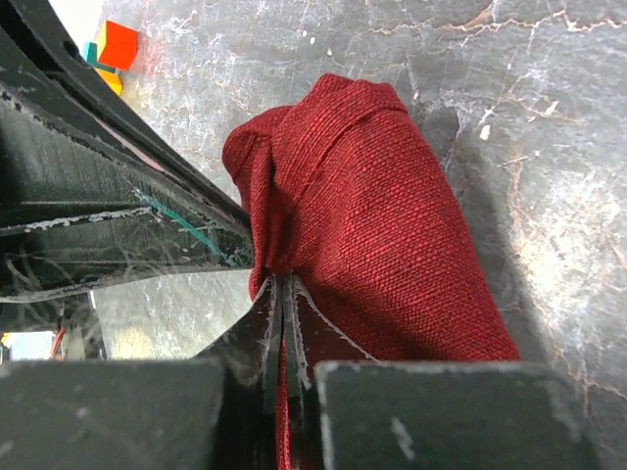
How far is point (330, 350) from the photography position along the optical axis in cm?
8.4

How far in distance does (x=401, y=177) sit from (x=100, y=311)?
33.8 centimetres

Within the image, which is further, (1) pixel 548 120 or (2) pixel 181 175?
(2) pixel 181 175

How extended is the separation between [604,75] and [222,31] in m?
0.194

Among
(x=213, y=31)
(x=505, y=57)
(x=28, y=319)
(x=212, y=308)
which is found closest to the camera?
(x=505, y=57)

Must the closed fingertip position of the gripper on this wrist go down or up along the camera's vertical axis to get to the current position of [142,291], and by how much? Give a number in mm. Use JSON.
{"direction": "down", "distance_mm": 22}

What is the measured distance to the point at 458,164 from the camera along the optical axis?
0.119 meters

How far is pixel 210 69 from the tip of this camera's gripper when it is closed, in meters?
0.152

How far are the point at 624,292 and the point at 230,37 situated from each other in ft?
0.682

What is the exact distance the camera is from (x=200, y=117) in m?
0.244

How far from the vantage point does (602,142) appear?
9.5 cm

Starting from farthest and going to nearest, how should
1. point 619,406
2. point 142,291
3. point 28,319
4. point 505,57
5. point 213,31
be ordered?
point 28,319 → point 142,291 → point 213,31 → point 505,57 → point 619,406

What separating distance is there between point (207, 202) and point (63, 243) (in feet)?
0.153

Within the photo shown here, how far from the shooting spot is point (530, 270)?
0.338 feet

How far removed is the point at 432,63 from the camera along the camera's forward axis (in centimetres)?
12.8

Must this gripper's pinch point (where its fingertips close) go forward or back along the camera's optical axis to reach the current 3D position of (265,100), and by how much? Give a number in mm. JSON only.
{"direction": "forward", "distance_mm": 44}

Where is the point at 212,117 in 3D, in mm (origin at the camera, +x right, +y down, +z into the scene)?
(-57, -65, 232)

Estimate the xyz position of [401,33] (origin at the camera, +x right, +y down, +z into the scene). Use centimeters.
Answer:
(2.8, -6.5, 13.8)

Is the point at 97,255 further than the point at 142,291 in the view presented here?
No

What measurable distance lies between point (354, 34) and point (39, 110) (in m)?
0.107

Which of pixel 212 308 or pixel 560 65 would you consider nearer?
pixel 560 65

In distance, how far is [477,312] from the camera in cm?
10.0

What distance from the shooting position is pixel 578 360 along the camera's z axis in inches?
3.71

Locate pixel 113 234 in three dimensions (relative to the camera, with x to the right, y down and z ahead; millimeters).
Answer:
(-61, 0, 125)

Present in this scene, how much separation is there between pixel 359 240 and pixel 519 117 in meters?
0.050

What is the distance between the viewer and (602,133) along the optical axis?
0.311ft

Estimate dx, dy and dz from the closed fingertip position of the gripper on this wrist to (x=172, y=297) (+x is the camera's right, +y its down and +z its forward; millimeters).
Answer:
(-74, 20, 101)
